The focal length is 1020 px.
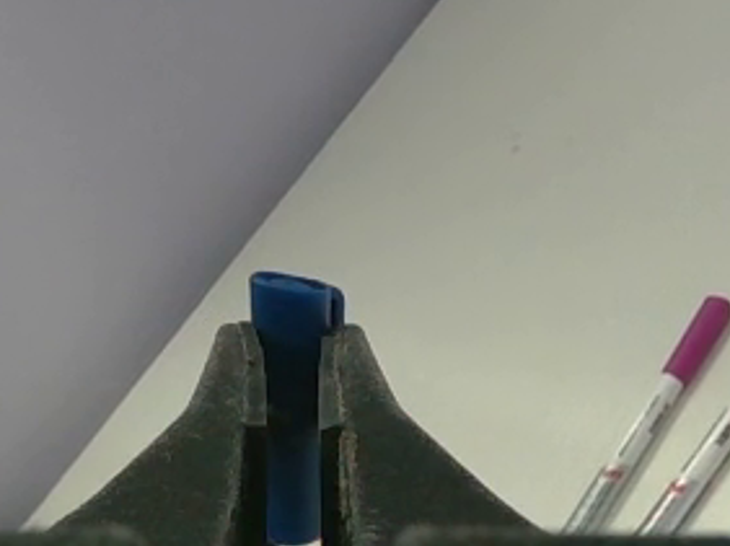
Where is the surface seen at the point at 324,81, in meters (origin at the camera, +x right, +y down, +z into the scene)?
(-0.035, -0.164, 0.867)

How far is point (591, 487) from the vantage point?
0.420m

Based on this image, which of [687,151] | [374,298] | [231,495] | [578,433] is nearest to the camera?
[231,495]

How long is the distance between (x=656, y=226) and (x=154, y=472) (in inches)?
17.96

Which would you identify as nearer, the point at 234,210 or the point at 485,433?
the point at 485,433

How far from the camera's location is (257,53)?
32.64 inches

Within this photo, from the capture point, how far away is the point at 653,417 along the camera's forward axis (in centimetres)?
42.6

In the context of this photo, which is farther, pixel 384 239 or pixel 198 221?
pixel 198 221

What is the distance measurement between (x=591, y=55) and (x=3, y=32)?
0.412 meters

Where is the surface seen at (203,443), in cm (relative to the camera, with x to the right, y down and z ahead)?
(-1.6, 1.6, 9.8)

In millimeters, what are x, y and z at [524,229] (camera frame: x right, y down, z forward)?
(90, -25, 586)

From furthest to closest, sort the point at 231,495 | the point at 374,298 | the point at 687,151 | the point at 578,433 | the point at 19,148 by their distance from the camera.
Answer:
the point at 19,148 > the point at 374,298 > the point at 687,151 > the point at 578,433 > the point at 231,495

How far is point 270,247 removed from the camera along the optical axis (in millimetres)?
781

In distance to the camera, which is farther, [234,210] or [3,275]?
[234,210]

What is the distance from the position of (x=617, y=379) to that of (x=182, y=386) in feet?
1.135

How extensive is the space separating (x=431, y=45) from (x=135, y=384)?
0.362m

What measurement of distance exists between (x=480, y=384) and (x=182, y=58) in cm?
40.9

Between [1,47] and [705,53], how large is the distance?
1.562ft

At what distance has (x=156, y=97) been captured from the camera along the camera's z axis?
78.5cm

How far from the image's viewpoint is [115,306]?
2.588 ft

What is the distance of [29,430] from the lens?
2.505 ft

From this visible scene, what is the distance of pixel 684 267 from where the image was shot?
0.483 metres

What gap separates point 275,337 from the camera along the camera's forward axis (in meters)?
0.136
